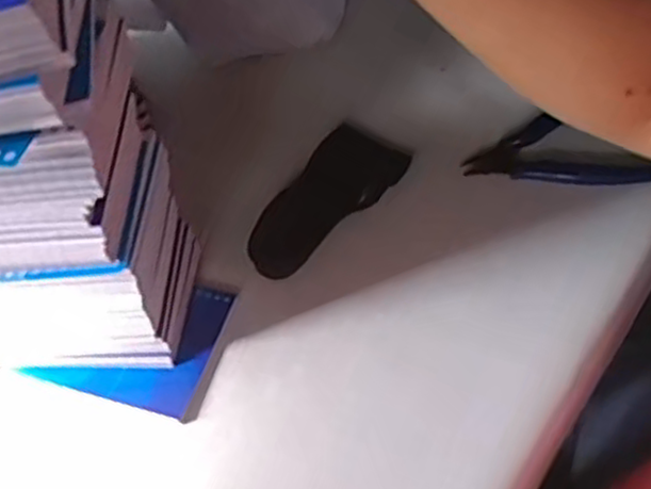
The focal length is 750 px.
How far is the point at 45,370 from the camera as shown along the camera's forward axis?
1.527 ft

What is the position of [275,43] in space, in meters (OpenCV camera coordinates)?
(-0.036, -0.150, 0.553)

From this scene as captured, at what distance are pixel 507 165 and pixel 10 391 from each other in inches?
13.12

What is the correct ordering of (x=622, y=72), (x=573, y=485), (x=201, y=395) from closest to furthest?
(x=622, y=72), (x=201, y=395), (x=573, y=485)

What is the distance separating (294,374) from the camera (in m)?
0.442

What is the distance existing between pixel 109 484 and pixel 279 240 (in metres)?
0.165

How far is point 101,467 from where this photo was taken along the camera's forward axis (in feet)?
1.427

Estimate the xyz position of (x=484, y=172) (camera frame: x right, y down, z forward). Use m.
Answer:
(0.106, -0.048, 0.486)

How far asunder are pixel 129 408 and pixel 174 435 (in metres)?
0.031

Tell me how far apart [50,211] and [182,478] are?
17.6 centimetres

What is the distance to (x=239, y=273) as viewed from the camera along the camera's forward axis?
0.477 metres

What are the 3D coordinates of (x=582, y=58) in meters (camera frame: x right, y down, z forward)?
(0.105, -0.076, 0.293)

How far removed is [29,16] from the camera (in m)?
0.238

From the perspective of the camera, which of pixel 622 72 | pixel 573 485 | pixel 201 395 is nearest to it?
pixel 622 72

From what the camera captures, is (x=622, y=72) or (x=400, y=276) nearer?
(x=622, y=72)

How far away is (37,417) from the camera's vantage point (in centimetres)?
45.8

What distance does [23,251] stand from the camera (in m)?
0.353

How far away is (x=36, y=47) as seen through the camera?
0.249 m

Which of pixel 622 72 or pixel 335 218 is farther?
pixel 335 218

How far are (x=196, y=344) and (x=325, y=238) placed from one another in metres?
0.100

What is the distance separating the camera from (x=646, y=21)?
0.285 m

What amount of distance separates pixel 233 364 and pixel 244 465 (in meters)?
0.058
